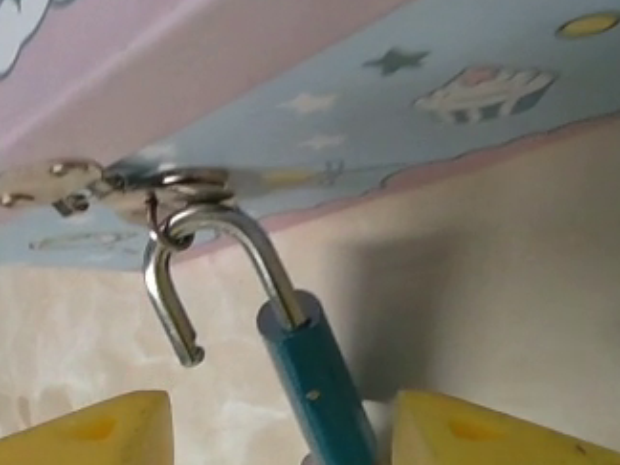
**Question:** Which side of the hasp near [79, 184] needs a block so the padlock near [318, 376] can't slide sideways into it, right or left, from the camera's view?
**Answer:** Right.

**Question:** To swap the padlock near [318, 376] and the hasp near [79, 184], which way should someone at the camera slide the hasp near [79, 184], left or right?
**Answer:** Right.

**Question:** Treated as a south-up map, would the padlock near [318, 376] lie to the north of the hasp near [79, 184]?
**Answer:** Yes.

